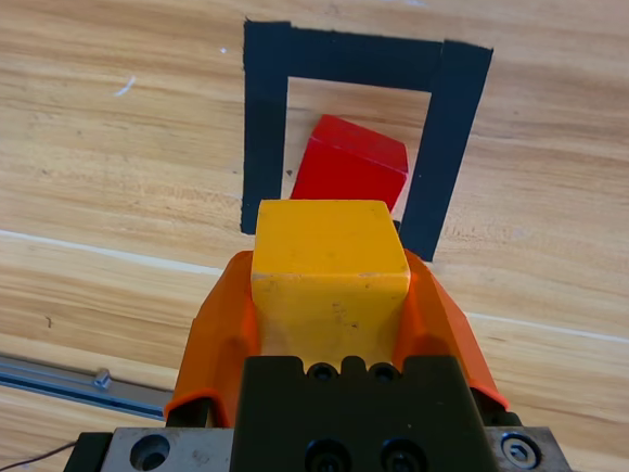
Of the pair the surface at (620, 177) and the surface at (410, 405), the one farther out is the surface at (620, 177).
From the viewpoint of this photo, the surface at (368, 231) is 12.7 cm away.
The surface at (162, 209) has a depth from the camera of 23.0 cm.
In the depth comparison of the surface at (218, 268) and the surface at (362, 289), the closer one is the surface at (362, 289).
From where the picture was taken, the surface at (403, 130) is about 19.1 cm away.
